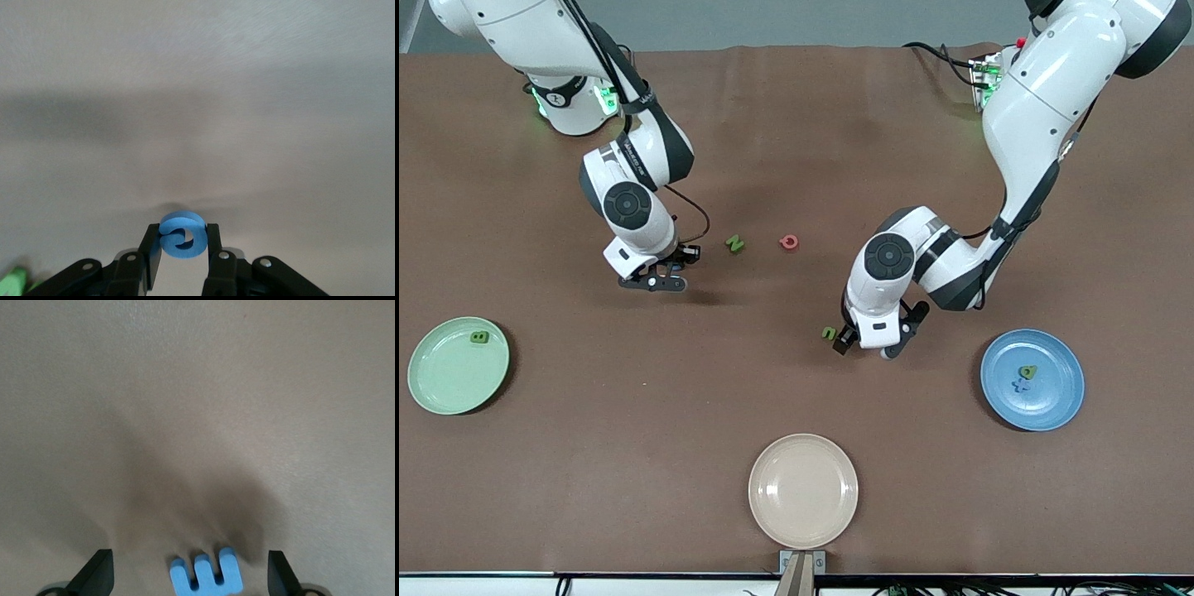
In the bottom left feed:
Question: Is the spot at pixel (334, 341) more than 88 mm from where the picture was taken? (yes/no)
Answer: Yes

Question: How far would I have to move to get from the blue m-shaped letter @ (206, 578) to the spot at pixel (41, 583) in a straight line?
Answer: About 9.1 cm

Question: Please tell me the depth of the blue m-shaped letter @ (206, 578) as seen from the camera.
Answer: About 14.9 cm

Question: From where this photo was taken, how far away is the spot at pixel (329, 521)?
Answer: About 14.9 cm

